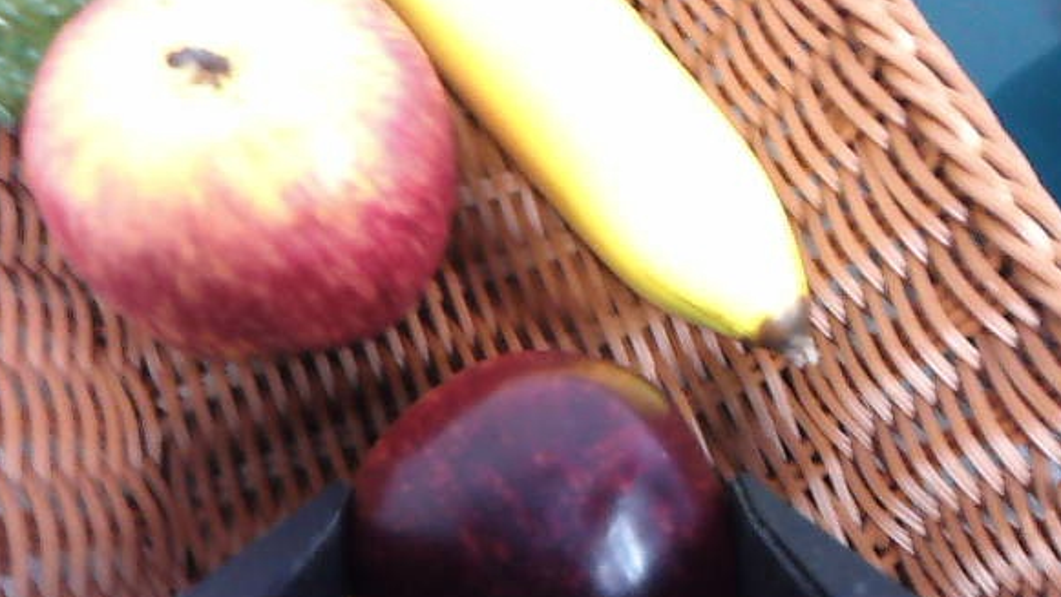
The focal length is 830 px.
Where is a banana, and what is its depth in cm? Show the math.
Location: (568, 84)
Edges: (504, 145), (646, 24)
Span in pixels = sqrt((646 - 504)^2 + (145 - 24)^2) = 187 px
Physical span: about 3.7 cm
Distance = focal length * physical span / span in pixels = 830 * 3.7 / 187 = 16.4 cm
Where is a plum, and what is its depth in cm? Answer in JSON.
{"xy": [541, 543], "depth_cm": 9.8}
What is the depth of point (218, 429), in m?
0.175
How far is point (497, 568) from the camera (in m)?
0.098
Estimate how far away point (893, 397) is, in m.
0.158
